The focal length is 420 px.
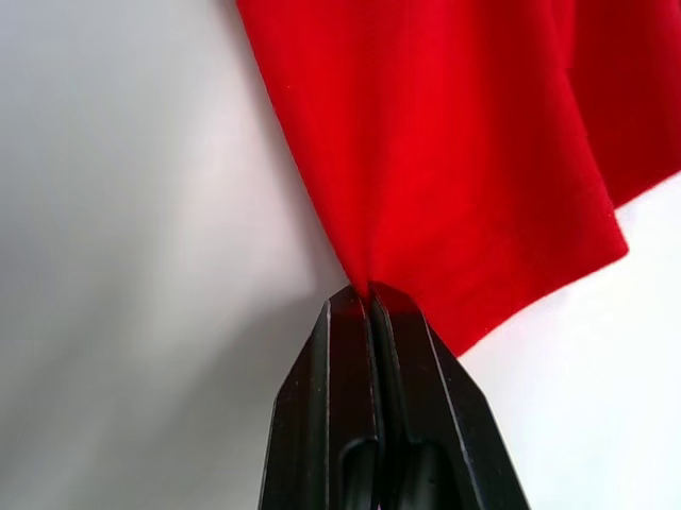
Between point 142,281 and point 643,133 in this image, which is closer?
point 142,281

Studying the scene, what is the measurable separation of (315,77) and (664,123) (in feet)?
0.305

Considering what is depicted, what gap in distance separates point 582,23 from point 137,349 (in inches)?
5.46

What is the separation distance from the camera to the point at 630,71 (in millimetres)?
110

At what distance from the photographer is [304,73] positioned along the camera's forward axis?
0.286 feet

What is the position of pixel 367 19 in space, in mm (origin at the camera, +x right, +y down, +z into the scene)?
(6, -51, 91)

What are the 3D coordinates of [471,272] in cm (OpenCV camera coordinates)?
(3.3, 0.5, 10.6)

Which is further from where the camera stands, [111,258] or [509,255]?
[509,255]

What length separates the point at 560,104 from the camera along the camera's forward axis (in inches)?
4.04

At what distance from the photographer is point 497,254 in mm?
108

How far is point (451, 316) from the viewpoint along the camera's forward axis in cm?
10.4

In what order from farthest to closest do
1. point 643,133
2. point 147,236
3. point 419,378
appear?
1. point 643,133
2. point 147,236
3. point 419,378

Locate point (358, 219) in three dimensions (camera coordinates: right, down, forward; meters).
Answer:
(0.004, -0.007, 0.093)

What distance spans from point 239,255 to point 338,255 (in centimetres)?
2.2

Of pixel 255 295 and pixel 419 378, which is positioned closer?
pixel 419 378

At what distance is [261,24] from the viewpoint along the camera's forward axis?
3.36 inches

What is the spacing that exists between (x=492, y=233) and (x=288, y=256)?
53 mm

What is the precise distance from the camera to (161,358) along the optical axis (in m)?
0.086

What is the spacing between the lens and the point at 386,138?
3.74 inches

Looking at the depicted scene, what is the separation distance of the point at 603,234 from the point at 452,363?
0.209 feet

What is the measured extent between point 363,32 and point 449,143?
3.3cm

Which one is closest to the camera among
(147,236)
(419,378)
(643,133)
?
(419,378)

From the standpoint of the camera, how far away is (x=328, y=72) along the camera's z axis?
3.54 inches
